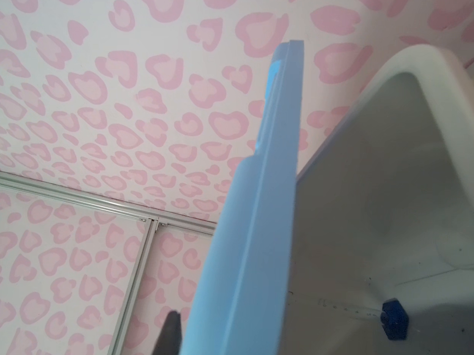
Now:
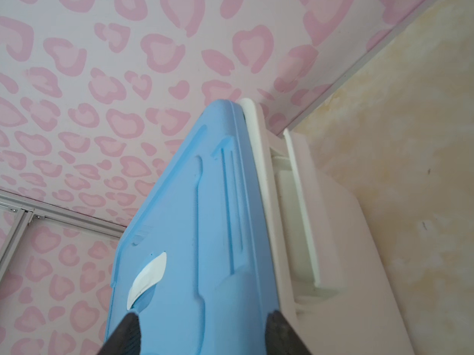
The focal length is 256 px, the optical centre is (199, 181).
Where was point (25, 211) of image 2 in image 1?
[152, 220]
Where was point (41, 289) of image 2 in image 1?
[172, 291]
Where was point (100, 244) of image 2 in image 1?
hidden
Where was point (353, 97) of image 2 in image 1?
out of view
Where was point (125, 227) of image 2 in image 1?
hidden
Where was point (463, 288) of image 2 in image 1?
out of view
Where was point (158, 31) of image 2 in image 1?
[254, 9]
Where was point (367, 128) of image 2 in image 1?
out of view
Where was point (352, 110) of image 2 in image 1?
out of view
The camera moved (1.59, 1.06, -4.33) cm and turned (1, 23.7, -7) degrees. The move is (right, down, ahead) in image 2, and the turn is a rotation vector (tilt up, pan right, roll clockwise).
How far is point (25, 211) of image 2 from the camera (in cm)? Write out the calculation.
In image 1: (152, 220)
Lens distortion: small
With the camera's turn undone = (152, 220) rotated by (-1, -23.7, 7) degrees = (19, 218)
Parallax in y = 218 - 211 = 7 px, too small to triangulate
Depth by eye ≈ 69.2 cm
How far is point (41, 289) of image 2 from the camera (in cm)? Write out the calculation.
In image 1: (172, 291)
Lens distortion: small, but non-square pixels can throw off triangulation
Depth by eye ≈ 65.8 cm
